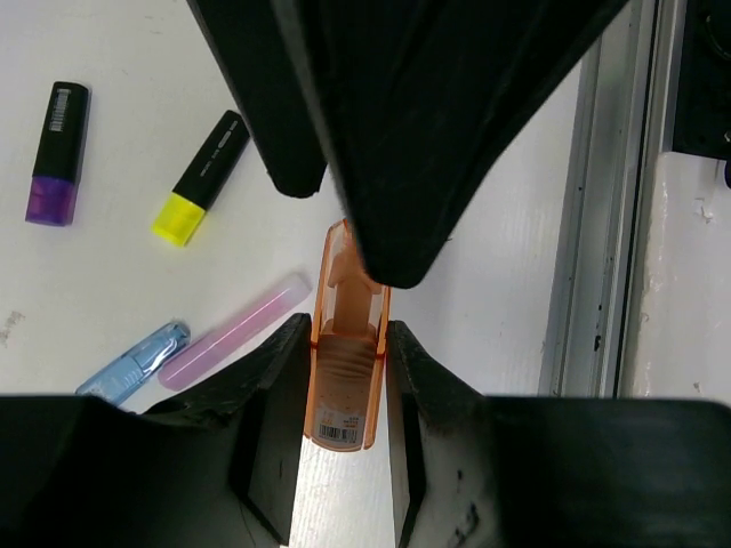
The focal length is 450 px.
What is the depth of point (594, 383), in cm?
32.8
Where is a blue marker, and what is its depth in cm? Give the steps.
Pixel: (118, 381)
Edge pixels: (126, 351), (146, 379)
Size in pixels = sqrt((146 - 126)^2 + (379 - 351)^2) = 34 px
True size ≈ 2.4 cm
Depth = focal length * true size / size in pixels = 450 * 2.4 / 34 = 31.8 cm
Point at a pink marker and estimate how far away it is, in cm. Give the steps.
Pixel: (219, 343)
Edge pixels: (162, 385), (304, 279)
Size in pixels = sqrt((304 - 162)^2 + (385 - 279)^2) = 177 px
True size ≈ 12.0 cm
Depth = focal length * true size / size in pixels = 450 * 12.0 / 177 = 30.5 cm
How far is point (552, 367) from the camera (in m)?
0.327
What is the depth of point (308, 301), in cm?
32.4
